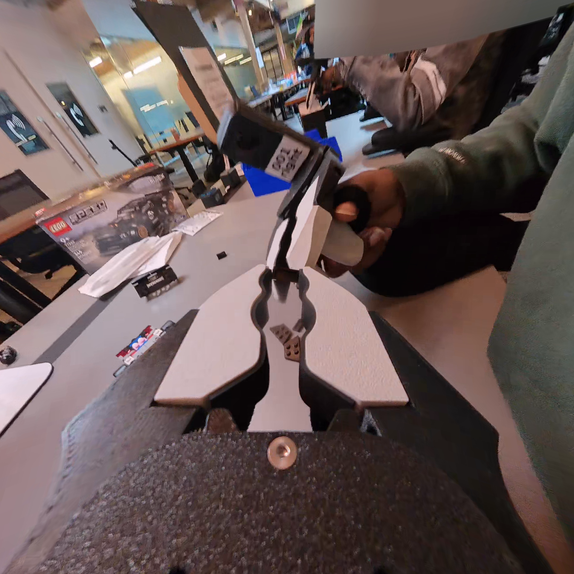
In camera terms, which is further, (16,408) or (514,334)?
(16,408)

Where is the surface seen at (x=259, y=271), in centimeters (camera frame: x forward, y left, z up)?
(11.9, 1.3, 0.8)

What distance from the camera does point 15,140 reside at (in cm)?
367.1

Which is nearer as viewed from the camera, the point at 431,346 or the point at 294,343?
the point at 431,346

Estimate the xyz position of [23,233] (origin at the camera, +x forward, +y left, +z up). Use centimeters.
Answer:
(142.0, 155.3, 31.5)

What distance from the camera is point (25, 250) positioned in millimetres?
1486

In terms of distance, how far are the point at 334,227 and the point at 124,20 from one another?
23.579ft

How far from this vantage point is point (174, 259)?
496 millimetres

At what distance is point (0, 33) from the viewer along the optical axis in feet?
11.494

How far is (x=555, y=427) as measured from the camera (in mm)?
127

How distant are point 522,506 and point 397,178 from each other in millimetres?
248

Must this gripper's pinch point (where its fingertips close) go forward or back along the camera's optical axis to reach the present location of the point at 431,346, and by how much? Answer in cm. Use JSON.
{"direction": "forward", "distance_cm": 6.2}

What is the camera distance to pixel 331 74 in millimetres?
961

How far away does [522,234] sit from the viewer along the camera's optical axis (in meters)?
0.255

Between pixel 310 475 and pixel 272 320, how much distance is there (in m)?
0.238

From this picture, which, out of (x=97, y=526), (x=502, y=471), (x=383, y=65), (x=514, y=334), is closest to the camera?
(x=97, y=526)

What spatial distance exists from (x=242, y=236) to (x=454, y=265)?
1.179 ft

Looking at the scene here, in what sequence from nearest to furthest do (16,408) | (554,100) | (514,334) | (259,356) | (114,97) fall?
(259,356) → (514,334) → (554,100) → (16,408) → (114,97)

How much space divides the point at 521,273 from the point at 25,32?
6.813m

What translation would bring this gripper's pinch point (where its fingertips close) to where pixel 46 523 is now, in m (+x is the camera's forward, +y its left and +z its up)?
(-0.101, 0.041, -0.051)

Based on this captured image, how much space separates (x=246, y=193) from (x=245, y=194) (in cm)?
1.8

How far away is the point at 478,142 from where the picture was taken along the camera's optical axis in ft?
0.837

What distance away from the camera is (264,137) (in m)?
0.212

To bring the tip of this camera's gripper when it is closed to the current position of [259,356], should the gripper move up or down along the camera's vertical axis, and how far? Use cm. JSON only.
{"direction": "down", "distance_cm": 3.1}

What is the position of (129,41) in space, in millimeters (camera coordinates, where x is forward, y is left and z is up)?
(4644, 3041, 4742)

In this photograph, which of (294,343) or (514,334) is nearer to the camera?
(514,334)

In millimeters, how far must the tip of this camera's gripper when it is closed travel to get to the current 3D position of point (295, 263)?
11
